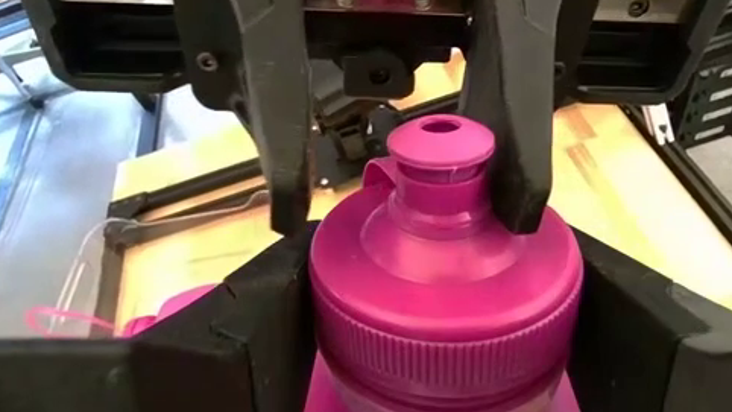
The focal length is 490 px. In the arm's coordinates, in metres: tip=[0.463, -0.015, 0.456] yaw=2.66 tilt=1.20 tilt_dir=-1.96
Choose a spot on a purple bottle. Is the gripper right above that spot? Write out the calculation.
Purple bottle: pixel (448, 294)
Spot straight below the gripper: (422, 241)
Gap right in the image ≈ 0.006 m
Gap up in the image ≈ -0.020 m
Image right, in the arm's axes = (cos(yaw), sin(yaw)) = (cos(2.66), sin(2.66)) = (-0.886, 0.463)
Image up, in the arm's axes = (-sin(yaw), cos(yaw)) = (-0.463, -0.886)
Move = gap right × image right + gap up × image up = 0.006 × (-0.886, 0.463) + (-0.020) × (-0.463, -0.886) = (0.004, 0.020) m
Target = tip + move = (0.463, -0.015) + (0.004, 0.020) = (0.467, 0.005) m
Length of the move = √(0.004² + 0.020²) = 0.02040 m
Lined up (within 0.02 m)? 0.02040 ≥ 0.02, so no
